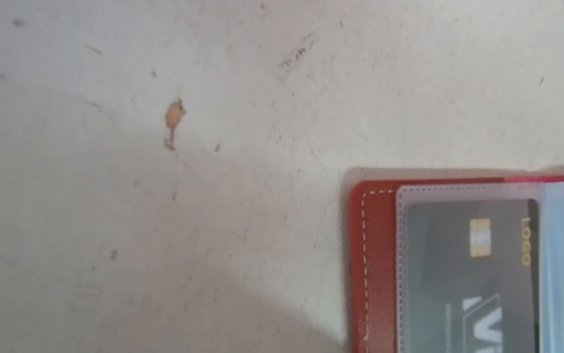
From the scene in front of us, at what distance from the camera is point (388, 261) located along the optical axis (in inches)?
3.66

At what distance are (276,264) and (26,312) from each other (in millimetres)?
49

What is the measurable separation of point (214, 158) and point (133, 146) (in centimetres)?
1.6

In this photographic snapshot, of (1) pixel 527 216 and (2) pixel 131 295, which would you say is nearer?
(2) pixel 131 295

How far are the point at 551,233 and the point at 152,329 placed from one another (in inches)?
5.02

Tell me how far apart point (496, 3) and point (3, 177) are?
0.461ft

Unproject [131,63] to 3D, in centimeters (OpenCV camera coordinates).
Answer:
(-3.1, -2.2, 8.5)

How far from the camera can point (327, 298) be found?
0.301 ft

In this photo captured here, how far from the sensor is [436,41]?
103mm

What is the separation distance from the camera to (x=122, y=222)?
0.082 meters

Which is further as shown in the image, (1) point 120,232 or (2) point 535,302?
(2) point 535,302

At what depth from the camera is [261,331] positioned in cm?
8.7

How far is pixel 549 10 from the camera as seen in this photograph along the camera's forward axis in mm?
116

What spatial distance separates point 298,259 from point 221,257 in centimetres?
1.9

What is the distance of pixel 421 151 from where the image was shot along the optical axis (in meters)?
0.100

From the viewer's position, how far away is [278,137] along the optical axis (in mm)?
91

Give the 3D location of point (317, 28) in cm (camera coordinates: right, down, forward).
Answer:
(1.0, -3.6, 9.4)

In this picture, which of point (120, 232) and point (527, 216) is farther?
point (527, 216)

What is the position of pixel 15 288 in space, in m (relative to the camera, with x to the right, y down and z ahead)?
(-0.050, 0.021, 0.077)

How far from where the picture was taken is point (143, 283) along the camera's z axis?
8.2 cm

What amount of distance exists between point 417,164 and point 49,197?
0.089 m
